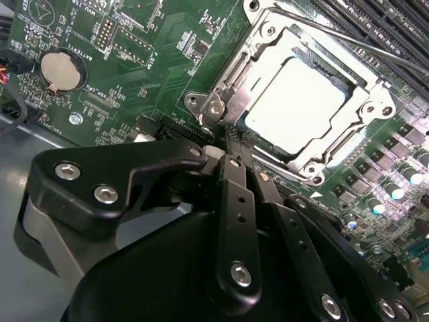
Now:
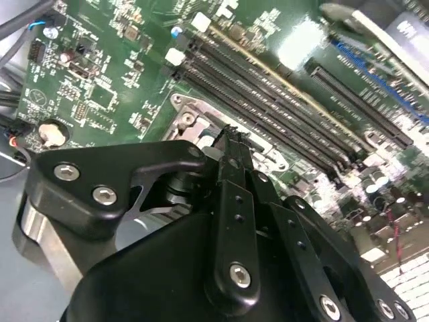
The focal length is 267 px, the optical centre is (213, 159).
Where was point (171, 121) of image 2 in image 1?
[241, 43]
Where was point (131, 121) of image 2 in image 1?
[180, 45]
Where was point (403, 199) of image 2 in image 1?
out of view
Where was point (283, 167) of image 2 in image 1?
[389, 112]
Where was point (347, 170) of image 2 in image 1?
out of view
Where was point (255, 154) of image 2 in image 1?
[355, 90]
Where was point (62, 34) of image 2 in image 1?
out of view
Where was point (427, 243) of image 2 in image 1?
out of view
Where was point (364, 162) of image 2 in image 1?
out of view
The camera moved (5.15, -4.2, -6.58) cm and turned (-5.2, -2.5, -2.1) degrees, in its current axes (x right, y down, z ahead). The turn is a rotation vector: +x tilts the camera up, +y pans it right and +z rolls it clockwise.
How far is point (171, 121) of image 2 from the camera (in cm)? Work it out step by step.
In image 1: (241, 43)
Lens distortion: small
Corrected for the turn = (241, 43) rotated by (5.2, 2.5, 2.1) degrees = (259, 14)
Disparity in y = 14 - 121 = -107 px
Pixels from centre = 14 - 159 = -145 px
Depth = (focal length · move down - pixels from centre · move ahead) / disparity = (267 · (-4.2) - (-145) · (-6.58)) / (-107) = (-1121.4 - 954.1) / (-107) = -2075.5 / (-107) = 19.4 cm
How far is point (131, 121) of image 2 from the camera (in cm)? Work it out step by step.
In image 1: (180, 45)
Lens distortion: small
Corrected for the turn = (180, 45) rotated by (5.2, 2.5, 2.1) degrees = (195, 15)
Disparity in y = 15 - 121 = -106 px
Pixels from centre = 15 - 159 = -144 px
Depth = (focal length · move down - pixels from centre · move ahead) / disparity = (267 · (-4.2) - (-144) · (-6.58)) / (-106) = (-1121.4 - 947.52) / (-106) = -2068.92 / (-106) = 19.5 cm
